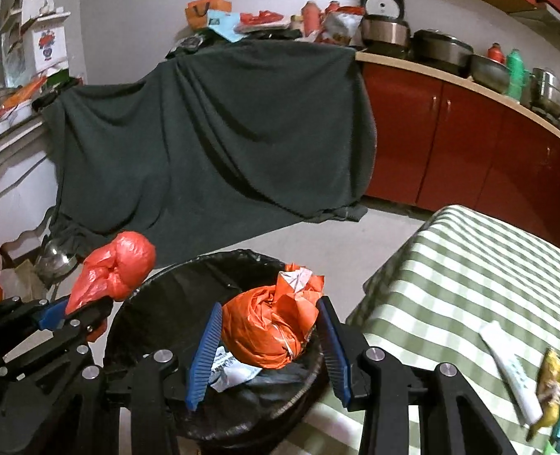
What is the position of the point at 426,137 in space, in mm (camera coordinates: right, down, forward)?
(659, -412, 957)

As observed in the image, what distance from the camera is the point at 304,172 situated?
1.20m

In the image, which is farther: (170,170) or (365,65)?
(170,170)

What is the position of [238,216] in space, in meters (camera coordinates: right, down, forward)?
(-0.202, -0.056, 1.234)

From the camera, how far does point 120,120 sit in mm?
1088

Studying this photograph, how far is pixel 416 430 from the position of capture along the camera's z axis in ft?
0.30

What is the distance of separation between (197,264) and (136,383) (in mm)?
263

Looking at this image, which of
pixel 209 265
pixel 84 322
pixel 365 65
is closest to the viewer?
pixel 84 322

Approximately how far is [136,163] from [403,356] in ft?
4.51

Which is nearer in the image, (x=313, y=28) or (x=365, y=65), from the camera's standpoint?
(x=365, y=65)

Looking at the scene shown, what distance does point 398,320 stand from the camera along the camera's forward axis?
156mm

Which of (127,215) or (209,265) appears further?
(127,215)

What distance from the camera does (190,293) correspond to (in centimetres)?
30.9

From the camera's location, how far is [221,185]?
1.31 m

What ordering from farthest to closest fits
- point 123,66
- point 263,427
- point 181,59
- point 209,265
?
point 123,66 → point 181,59 → point 209,265 → point 263,427

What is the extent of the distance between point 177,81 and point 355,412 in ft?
4.80

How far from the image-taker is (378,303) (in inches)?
6.92

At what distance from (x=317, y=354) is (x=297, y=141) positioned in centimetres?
107.3

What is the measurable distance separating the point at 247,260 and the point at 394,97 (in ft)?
3.29

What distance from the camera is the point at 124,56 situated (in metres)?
1.56

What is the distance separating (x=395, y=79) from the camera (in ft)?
2.82

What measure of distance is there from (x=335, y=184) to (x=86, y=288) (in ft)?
3.79

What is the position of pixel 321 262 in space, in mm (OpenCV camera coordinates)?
(166, 140, 1003)
